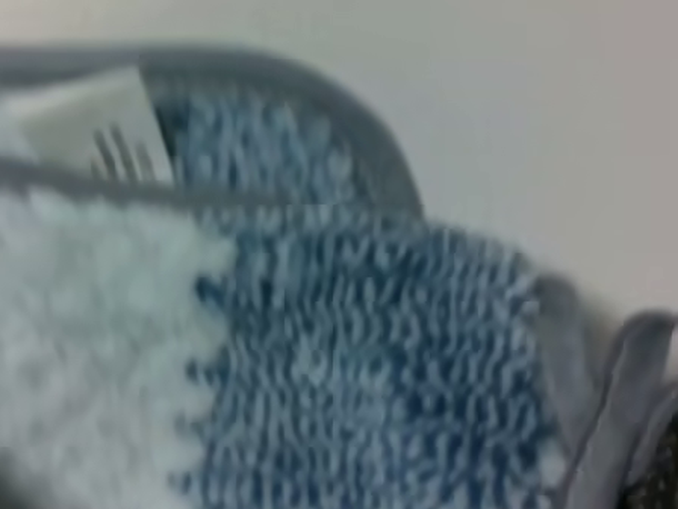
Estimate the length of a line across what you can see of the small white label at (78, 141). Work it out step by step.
True size ≈ 2.0 cm
Edge pixels: (35, 153), (158, 121)
Size in the image = √((158 - 35)² + (153 - 121)²) = 127 px
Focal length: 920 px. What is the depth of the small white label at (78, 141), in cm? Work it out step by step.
Distance = focal length · true size / size in the image = 920 · 2.0 / 127 = 14.5 cm
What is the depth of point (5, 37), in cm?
15.5
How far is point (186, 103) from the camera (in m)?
0.146
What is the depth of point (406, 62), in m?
0.154
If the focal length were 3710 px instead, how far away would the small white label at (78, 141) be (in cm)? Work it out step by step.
Distance = focal length · true size / size in the image = 3710 · 2.0 / 127 = 58.4 cm
